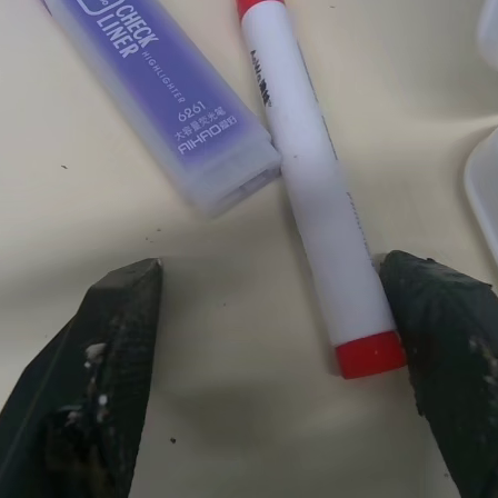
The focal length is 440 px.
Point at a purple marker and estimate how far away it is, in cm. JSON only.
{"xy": [208, 141], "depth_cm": 10.2}
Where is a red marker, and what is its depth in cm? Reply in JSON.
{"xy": [348, 287], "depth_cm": 9.4}
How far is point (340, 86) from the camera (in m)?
0.12
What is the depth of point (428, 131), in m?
0.12
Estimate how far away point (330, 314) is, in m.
0.10
